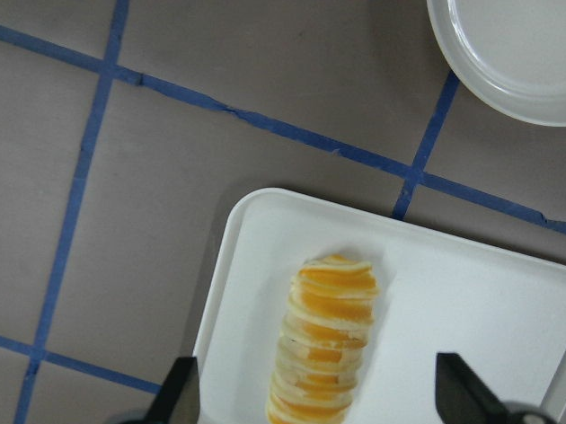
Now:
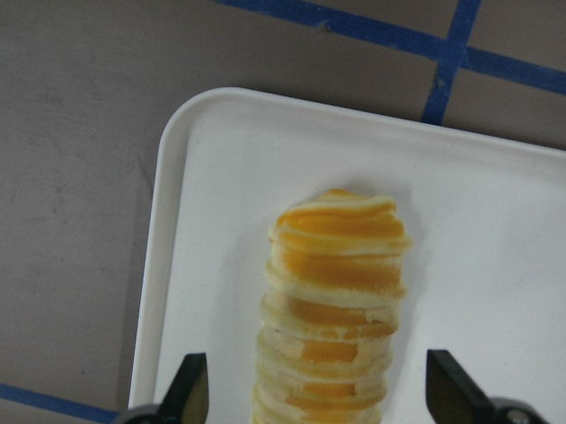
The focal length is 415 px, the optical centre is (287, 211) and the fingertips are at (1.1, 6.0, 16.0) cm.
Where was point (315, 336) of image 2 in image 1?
[317, 346]
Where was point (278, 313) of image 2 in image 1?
[294, 329]
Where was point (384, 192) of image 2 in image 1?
[365, 256]
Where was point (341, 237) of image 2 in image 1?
[338, 287]
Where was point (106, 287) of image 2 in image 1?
[176, 304]
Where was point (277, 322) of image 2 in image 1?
[293, 334]
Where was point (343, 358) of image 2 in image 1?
[333, 360]
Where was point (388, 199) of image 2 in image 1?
[368, 264]
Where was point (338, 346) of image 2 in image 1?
[330, 352]
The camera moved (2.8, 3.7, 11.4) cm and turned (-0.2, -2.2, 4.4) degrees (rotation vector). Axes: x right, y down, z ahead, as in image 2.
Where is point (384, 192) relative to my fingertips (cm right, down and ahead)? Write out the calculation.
Same point in image 1: (365, 256)
Lens distortion: small
Without the rotation = (365, 256) rotated by (0.2, 2.2, -4.4) degrees = (385, 248)
Parallax in y = 248 - 192 = 56 px
Pixels from centre = 248 - 211 = 37 px
Depth = (focal length * move down - pixels from centre * move ahead) / parallax = (415 * 3.7 - 37 * 11.4) / 56 = (1535.5 - 421.8) / 56 = 1113.7 / 56 = 19.9 cm
Right of the camera = (x - centre x) * depth / focal length = (384 - 287) * 19.9 / 415 = 4.7 cm
Down from the camera = (y - centre y) * depth / focal length = (192 - 211) * 19.9 / 415 = -0.9 cm
From the fingertips = (right, down, depth) - fingertips = (4.7, -0.9, 19.9) - (1.1, 6.0, 16.0) = (3.6, -6.9, 3.9) cm
Between the fingers? no
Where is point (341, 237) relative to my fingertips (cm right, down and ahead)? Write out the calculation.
Same point in image 1: (338, 287)
Lens distortion: small
Without the rotation = (338, 287) rotated by (0.2, 2.2, -4.4) degrees = (360, 281)
Parallax in y = 281 - 237 = 44 px
Pixels from centre = 281 - 211 = 70 px
Depth = (focal length * move down - pixels from centre * move ahead) / parallax = (415 * 3.7 - 70 * 11.4) / 44 = (1535.5 - 798) / 44 = 737.5 / 44 = 16.8 cm
Right of the camera = (x - centre x) * depth / focal length = (341 - 287) * 16.8 / 415 = 2.2 cm
Down from the camera = (y - centre y) * depth / focal length = (237 - 211) * 16.8 / 415 = 1.1 cm
From the fingertips = (right, down, depth) - fingertips = (2.2, 1.1, 16.8) - (1.1, 6.0, 16.0) = (1.1, -4.9, 0.8) cm
Between the fingers? no
